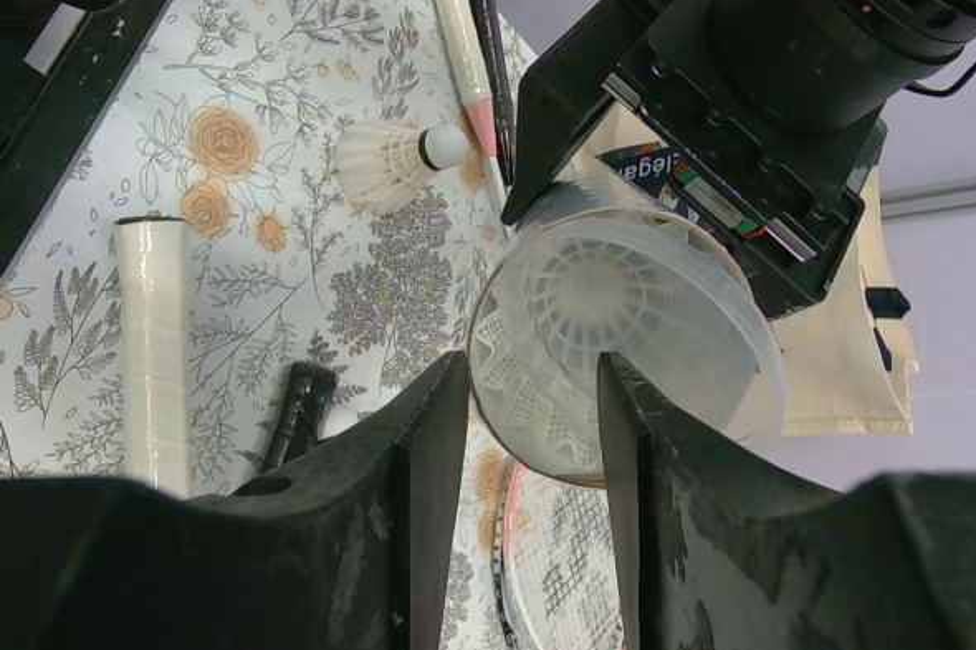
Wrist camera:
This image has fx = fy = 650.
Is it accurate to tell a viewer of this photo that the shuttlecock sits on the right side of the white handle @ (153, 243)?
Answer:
yes
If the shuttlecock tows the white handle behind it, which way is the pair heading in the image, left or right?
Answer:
right
